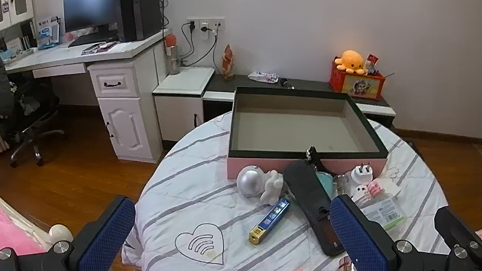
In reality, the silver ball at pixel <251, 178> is 1.7 inches wide.
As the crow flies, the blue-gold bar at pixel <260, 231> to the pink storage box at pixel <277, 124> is 11.0 inches.
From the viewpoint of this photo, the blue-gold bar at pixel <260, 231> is 11.2 inches away.
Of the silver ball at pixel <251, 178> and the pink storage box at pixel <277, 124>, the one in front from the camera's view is the silver ball.
